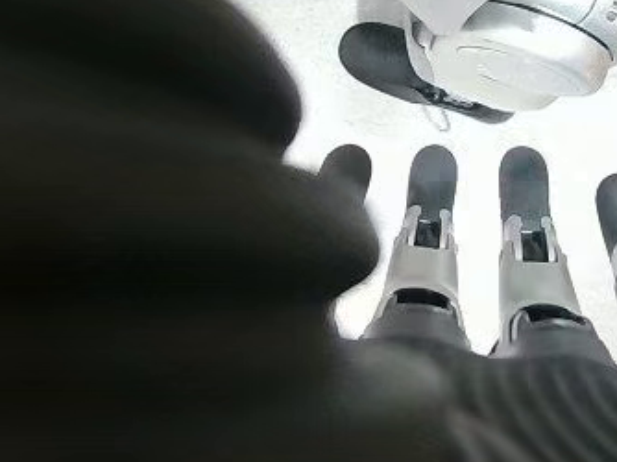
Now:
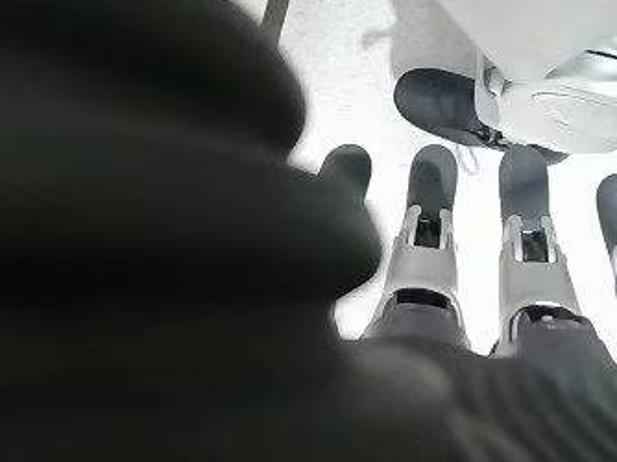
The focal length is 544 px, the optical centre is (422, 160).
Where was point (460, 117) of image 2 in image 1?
[405, 74]
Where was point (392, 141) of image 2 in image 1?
[339, 98]
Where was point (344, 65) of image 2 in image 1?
[288, 17]
